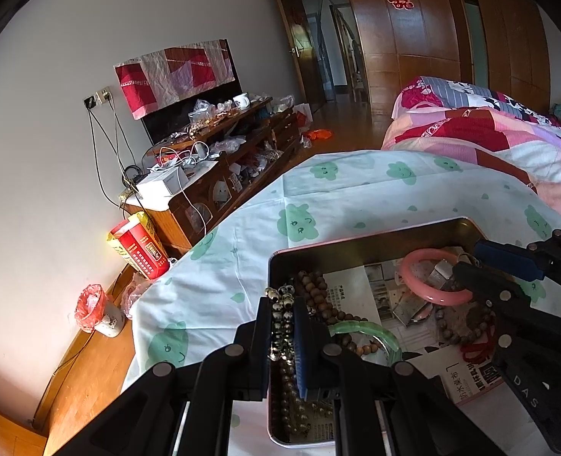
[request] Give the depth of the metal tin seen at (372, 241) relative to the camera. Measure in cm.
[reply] The metal tin seen at (372, 241) sits about 19.6 cm away.
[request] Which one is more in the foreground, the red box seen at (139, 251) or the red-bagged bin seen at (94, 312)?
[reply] Pretty sure it's the red-bagged bin.
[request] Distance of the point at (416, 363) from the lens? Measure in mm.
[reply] Somewhere near 135 mm.
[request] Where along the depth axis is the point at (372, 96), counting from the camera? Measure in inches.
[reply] Its depth is about 98.3 in.
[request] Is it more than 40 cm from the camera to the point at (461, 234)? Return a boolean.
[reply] false
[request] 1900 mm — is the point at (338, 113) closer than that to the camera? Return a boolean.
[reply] false
